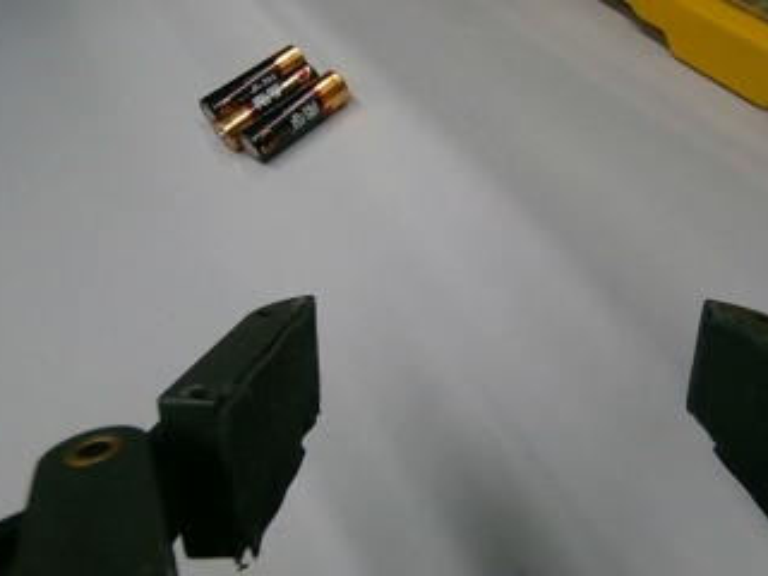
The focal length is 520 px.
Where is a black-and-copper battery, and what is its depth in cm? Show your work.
Pixel: (294, 118)
Edges: (247, 151), (342, 82)
Span in the image = sqrt((342 - 247)^2 + (151 - 82)^2) = 117 px
Physical span ≈ 5.0 cm
Depth = focal length * physical span / span in the image = 520 * 5.0 / 117 = 22.2 cm
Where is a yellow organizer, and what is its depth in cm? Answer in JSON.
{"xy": [766, 63], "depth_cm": 20.8}
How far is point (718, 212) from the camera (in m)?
0.19
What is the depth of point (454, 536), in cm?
13.5
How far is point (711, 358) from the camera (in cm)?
9.3
